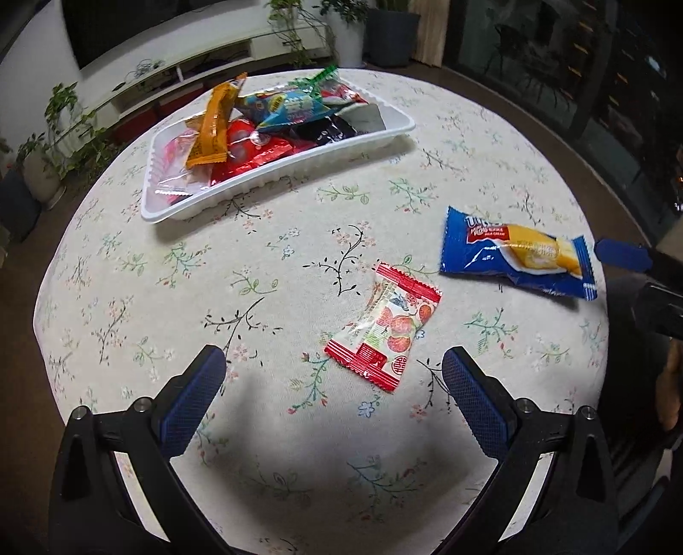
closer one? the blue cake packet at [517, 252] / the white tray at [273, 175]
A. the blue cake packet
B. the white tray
A
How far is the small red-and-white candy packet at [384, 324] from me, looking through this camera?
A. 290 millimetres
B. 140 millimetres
B
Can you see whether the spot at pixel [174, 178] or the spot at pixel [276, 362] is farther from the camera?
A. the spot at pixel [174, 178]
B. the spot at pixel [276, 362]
A
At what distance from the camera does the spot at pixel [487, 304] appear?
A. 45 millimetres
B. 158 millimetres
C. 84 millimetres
B
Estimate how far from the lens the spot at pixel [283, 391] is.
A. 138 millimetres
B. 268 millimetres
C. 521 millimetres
A
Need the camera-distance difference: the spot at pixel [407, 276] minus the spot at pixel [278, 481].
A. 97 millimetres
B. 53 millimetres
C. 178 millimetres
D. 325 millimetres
B
